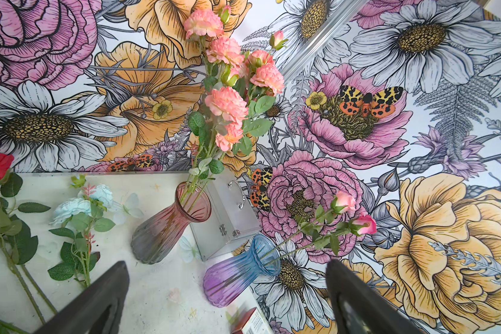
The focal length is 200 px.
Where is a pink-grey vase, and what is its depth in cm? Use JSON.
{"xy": [157, 235], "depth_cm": 47.9}
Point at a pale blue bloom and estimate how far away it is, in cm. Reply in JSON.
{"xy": [75, 206], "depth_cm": 42.8}
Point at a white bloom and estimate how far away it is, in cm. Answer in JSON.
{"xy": [17, 124], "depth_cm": 38.3}
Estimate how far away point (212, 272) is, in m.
0.588
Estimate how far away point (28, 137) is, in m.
0.415
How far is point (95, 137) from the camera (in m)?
0.507
